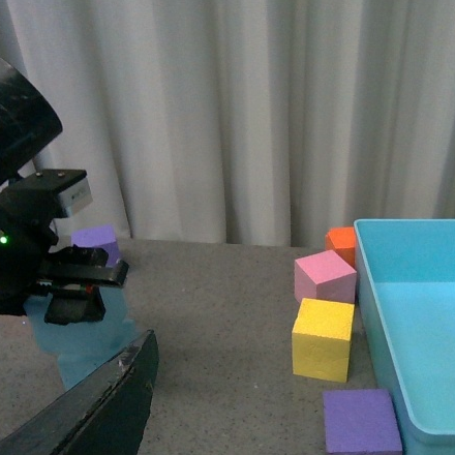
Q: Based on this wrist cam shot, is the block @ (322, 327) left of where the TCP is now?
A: No
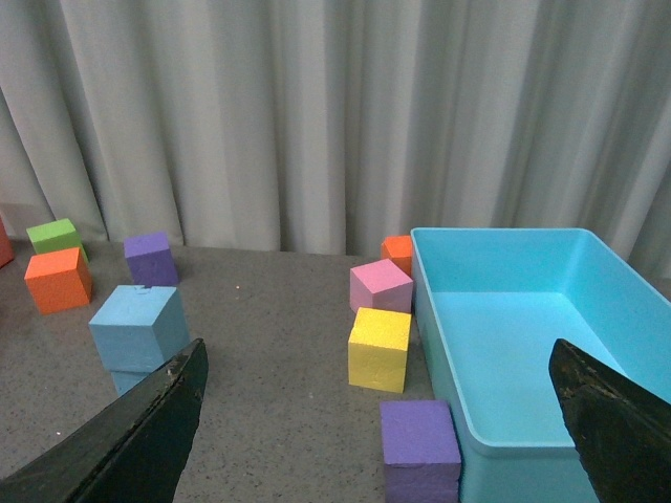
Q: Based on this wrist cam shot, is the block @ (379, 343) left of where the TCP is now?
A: No
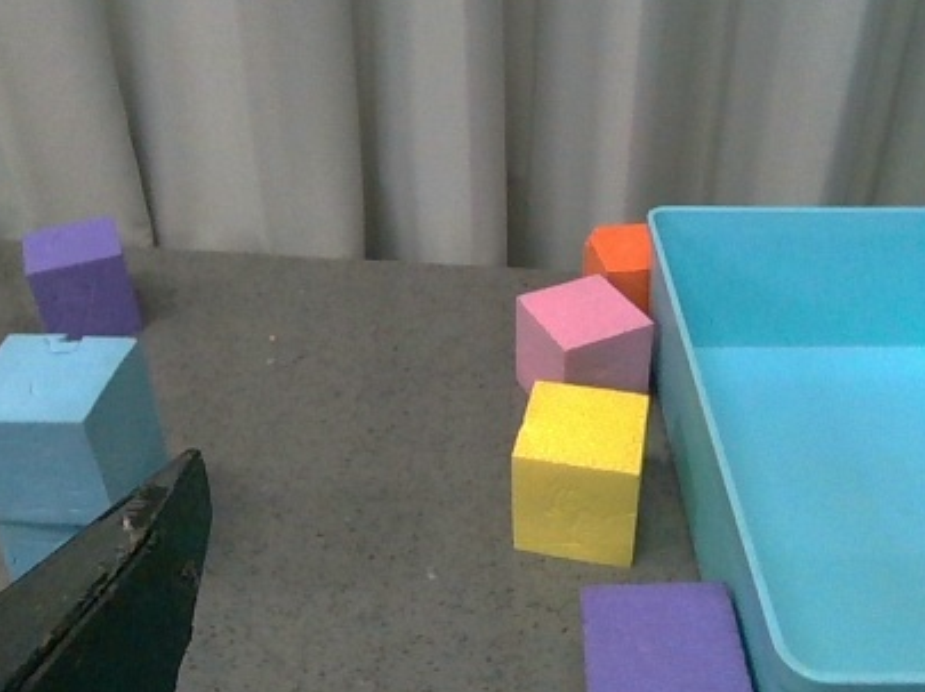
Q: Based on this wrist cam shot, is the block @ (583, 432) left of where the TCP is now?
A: No
